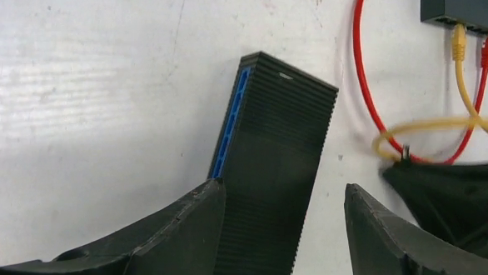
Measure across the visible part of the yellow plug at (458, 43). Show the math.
Actual span ≈ 3.5 cm
Edges: (458, 23), (458, 61)
Span in the image = 61 - 23 = 38 px
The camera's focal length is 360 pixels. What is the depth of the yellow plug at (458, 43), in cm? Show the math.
Distance = focal length × actual span / span in the image = 360 × 3.5 / 38 = 33.2 cm
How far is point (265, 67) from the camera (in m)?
0.222
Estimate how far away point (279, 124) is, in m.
0.229
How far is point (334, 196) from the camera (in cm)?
28.9
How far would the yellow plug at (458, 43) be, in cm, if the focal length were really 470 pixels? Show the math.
Distance = focal length × actual span / span in the image = 470 × 3.5 / 38 = 43.3 cm
